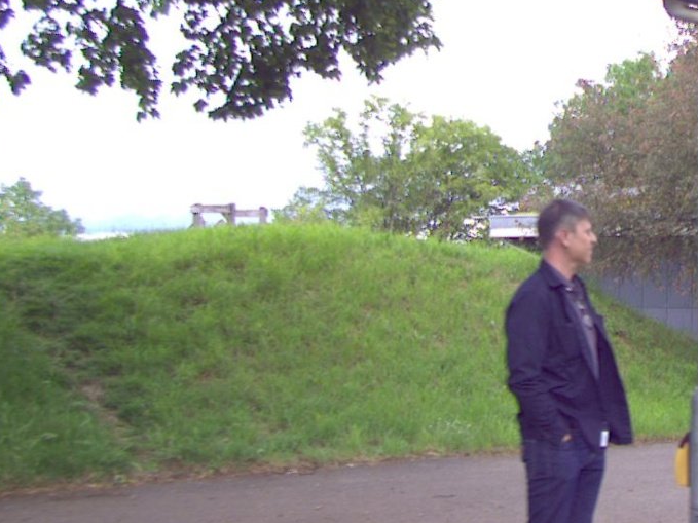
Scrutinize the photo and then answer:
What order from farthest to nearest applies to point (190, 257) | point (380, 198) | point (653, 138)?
1. point (380, 198)
2. point (653, 138)
3. point (190, 257)

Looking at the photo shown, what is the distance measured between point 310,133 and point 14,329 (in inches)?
1760

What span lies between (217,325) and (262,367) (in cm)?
81

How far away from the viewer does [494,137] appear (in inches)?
2226

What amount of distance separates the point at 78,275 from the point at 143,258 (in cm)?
77

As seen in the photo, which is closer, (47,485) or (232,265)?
(47,485)

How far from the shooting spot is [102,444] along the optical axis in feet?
26.2

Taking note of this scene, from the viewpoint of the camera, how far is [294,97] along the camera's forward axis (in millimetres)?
9943

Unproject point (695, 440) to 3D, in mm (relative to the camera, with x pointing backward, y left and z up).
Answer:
(-9991, -3535, -1767)

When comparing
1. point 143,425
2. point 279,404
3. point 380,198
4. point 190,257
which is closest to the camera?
point 143,425

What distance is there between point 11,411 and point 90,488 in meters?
1.36

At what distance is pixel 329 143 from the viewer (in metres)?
55.2

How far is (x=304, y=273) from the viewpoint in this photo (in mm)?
12739

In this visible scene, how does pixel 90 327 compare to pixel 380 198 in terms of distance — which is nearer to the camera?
pixel 90 327

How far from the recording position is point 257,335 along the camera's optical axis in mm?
11174

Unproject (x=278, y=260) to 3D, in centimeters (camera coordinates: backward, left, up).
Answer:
(-1276, 79, 0)

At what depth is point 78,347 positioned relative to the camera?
34.2ft

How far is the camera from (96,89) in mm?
11259

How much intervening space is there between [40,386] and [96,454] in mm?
1488

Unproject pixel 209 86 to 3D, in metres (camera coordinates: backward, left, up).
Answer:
(-10.30, 1.25, 1.58)

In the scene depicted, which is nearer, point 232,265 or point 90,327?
point 90,327

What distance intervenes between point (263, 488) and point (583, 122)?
1099 centimetres

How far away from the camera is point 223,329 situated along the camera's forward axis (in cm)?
1121
